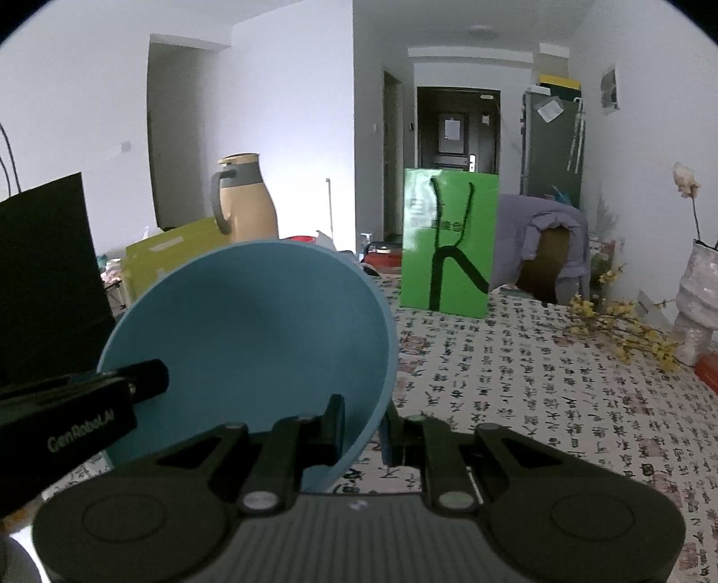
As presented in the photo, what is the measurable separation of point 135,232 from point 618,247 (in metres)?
3.613

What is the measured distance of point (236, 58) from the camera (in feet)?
8.156

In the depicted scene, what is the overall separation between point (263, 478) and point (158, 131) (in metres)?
4.836

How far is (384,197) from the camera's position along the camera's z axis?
12.193ft

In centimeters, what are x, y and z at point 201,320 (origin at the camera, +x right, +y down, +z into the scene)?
(-9.2, -0.2, 17.9)

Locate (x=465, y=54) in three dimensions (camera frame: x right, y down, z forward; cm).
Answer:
(144.1, -368.9, 327.0)

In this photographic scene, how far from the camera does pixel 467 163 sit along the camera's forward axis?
4.346m

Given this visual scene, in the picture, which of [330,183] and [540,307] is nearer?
[540,307]

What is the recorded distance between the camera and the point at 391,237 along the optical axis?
13.458ft

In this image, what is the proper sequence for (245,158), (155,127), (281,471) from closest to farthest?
(281,471)
(245,158)
(155,127)

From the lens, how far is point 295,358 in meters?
0.193

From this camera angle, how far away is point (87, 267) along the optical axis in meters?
0.319

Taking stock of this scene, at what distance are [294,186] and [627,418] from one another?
3.203 m

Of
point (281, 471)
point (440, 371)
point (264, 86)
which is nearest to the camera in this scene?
point (281, 471)

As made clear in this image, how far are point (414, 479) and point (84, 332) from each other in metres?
0.446

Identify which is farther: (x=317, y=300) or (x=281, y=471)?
(x=317, y=300)

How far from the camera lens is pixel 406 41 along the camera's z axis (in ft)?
10.584

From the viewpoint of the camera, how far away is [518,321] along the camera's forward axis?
0.614m

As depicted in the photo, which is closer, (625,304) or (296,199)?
(625,304)

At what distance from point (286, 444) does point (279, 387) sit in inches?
4.63

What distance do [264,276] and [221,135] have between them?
3780 mm

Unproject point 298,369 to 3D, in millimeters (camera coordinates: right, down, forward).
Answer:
(-36, 27, 192)

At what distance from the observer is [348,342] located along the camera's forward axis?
171 mm
